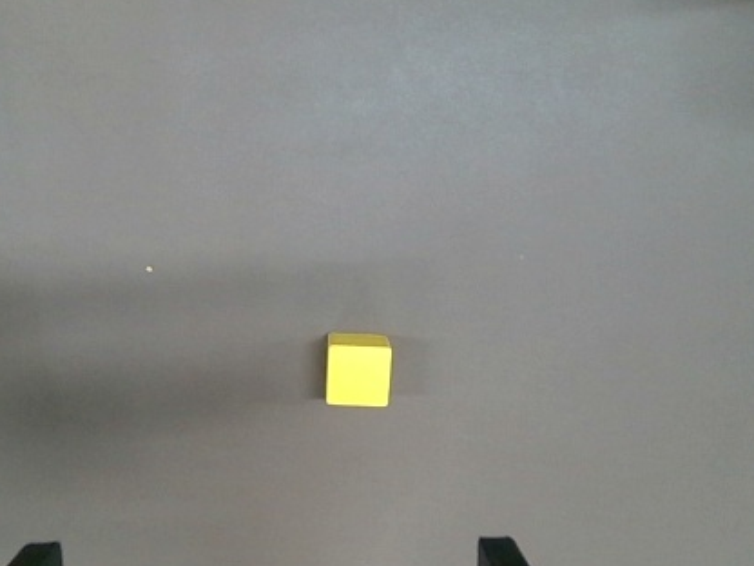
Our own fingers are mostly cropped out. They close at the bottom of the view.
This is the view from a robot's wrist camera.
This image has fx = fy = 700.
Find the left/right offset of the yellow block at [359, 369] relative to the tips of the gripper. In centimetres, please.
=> 4.7 right
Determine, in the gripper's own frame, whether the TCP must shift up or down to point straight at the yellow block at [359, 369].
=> down
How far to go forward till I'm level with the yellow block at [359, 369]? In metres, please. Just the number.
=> 0.381
